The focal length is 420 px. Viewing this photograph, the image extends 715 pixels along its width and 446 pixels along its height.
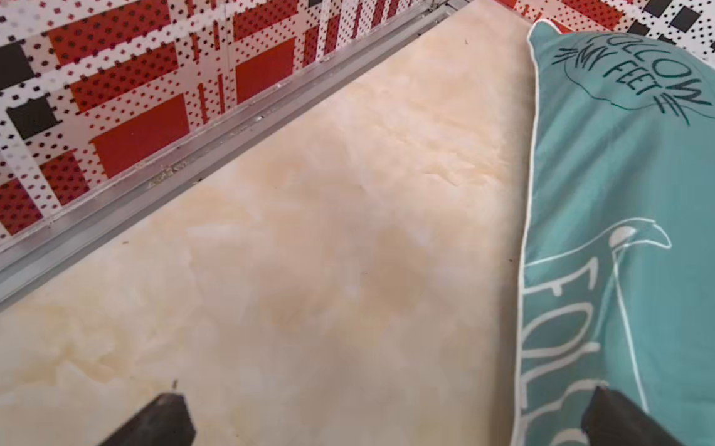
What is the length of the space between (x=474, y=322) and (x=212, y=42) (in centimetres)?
25.6

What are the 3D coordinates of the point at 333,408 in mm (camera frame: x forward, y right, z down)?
(220, -11, 84)

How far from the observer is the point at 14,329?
218 mm

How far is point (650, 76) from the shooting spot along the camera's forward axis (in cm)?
29.1

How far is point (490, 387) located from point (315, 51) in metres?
0.318

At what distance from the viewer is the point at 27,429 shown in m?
0.199

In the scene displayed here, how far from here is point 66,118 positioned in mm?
259

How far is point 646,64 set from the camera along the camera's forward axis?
11.76 inches

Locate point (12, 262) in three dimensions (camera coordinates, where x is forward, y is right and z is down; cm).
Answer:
(26.2, -20.1, 2.0)

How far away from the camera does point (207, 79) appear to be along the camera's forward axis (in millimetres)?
326

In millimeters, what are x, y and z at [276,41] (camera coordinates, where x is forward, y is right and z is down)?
(355, -69, -148)

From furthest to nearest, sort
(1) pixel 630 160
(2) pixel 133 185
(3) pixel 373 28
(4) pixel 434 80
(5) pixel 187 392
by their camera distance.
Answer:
(3) pixel 373 28 → (4) pixel 434 80 → (2) pixel 133 185 → (1) pixel 630 160 → (5) pixel 187 392

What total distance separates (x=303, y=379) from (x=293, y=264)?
0.201ft

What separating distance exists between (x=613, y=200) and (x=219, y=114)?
0.302 m

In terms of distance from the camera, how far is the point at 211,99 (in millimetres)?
340

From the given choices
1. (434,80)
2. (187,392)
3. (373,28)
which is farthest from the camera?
(373,28)

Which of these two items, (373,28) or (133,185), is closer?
(133,185)

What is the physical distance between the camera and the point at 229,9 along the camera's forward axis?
29.7 cm

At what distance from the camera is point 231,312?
0.772ft

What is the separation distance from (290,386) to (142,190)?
17.1 cm

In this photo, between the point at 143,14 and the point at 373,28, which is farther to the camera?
the point at 373,28

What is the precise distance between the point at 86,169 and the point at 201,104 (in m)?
0.090
